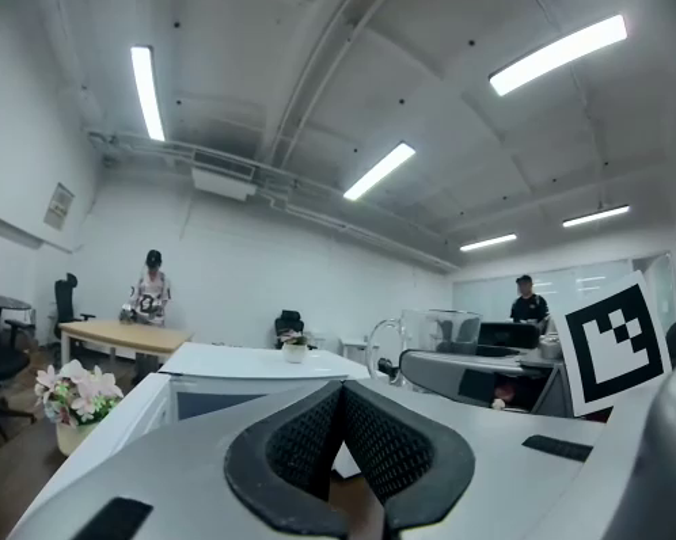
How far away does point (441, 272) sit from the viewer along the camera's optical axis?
5.758m

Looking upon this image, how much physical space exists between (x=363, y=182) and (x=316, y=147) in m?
1.116

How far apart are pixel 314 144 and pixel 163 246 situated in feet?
9.618

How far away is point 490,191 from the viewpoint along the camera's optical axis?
3550 mm

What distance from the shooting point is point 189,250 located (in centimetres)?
293.8

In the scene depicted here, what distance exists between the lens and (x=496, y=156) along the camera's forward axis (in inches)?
105.24

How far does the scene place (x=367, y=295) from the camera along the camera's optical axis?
14.244 feet

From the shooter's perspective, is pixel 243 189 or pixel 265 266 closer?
pixel 243 189

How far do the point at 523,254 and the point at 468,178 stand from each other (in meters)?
2.536

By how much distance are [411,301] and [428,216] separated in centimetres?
219.1

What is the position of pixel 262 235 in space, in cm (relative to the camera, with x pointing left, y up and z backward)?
(135.2, 63.3, -355.1)

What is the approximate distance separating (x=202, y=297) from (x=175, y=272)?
61.7 centimetres

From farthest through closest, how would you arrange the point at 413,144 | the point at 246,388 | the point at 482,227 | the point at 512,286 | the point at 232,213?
the point at 482,227 → the point at 512,286 → the point at 232,213 → the point at 413,144 → the point at 246,388

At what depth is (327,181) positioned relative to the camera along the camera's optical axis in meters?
3.882

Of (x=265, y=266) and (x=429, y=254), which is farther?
(x=429, y=254)

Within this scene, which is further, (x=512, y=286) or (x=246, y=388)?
(x=512, y=286)

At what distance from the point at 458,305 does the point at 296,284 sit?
4.413 m

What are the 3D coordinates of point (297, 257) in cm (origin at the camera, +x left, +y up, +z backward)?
(74.8, 24.5, -379.3)

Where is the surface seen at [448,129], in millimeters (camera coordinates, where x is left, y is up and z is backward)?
(-1569, 2021, -2430)

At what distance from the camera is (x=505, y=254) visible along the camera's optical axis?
173.52 inches

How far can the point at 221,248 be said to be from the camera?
3.192 meters

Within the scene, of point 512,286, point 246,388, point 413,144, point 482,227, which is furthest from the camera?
point 482,227

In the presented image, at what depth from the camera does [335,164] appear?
342.4 centimetres
